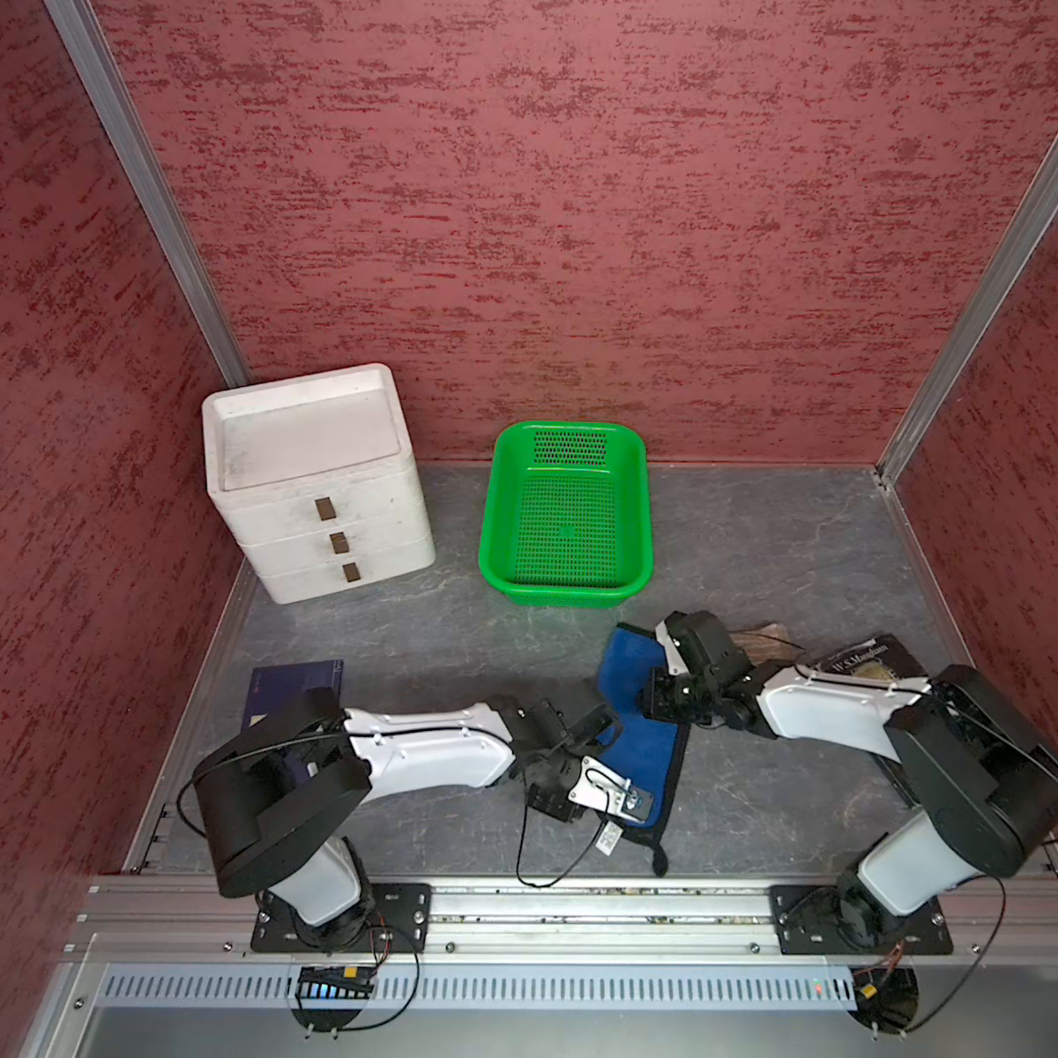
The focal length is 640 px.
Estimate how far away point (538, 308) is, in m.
1.001
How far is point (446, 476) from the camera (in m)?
1.225
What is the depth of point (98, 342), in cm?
77.8
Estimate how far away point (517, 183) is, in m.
0.856
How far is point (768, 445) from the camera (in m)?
1.237
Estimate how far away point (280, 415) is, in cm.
95.8
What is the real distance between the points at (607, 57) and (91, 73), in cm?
60.5
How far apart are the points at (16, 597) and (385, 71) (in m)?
0.718
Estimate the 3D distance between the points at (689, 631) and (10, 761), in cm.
73.4
